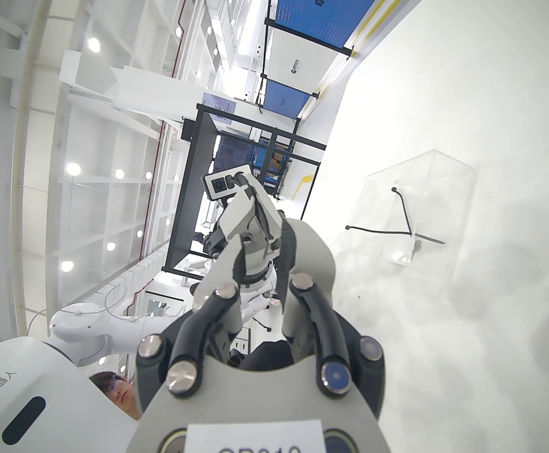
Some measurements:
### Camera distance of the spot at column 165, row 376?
Its depth is about 6 centimeters.

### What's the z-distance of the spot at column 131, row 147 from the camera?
Around 315 centimeters.

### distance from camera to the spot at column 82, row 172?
240 centimeters, roughly.

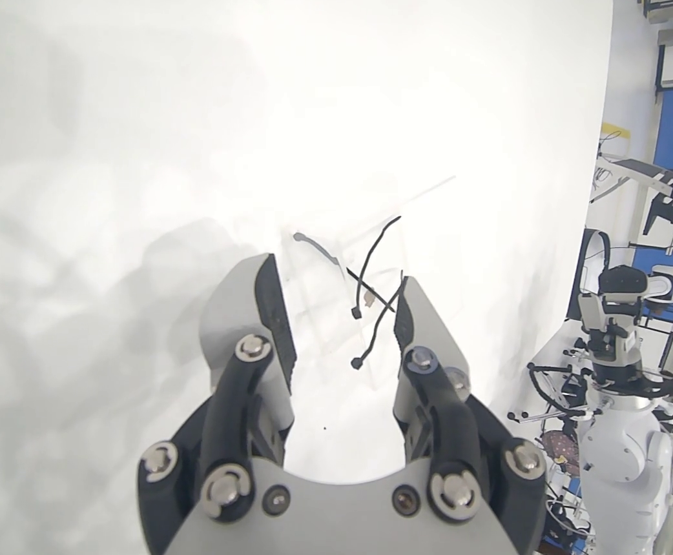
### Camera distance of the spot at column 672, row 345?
Its depth is about 378 centimeters.

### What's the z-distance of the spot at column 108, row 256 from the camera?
Around 11 centimeters.

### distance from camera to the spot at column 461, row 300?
30 centimeters, roughly.

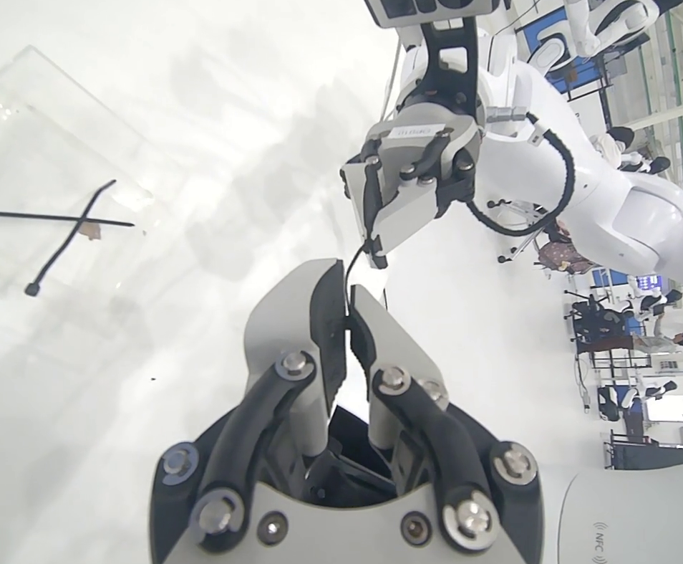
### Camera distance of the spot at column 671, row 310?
Its depth is about 413 centimeters.

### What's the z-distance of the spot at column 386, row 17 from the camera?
Around 19 centimeters.

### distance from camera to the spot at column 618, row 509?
32 centimeters, roughly.

